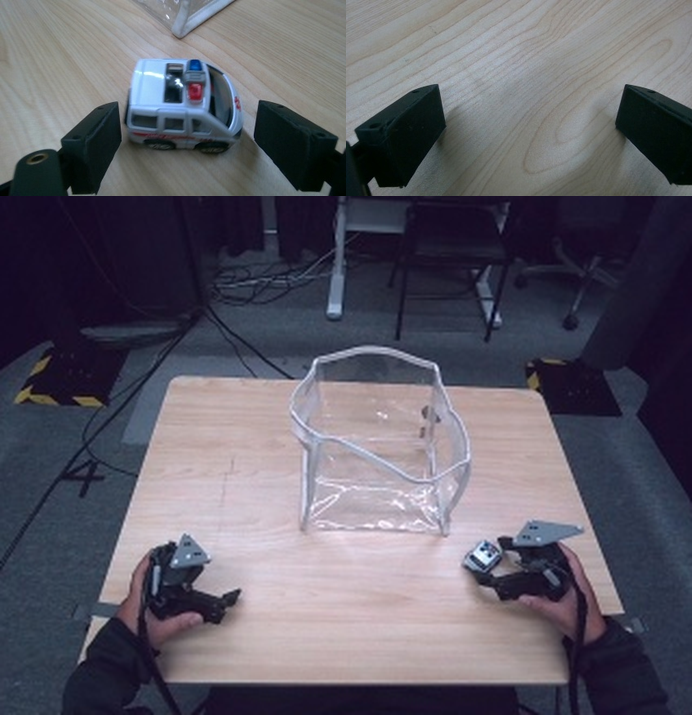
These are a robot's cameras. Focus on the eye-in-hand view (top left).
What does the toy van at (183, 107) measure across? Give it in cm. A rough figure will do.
5 centimetres
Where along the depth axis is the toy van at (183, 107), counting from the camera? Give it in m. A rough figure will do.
0.08 metres
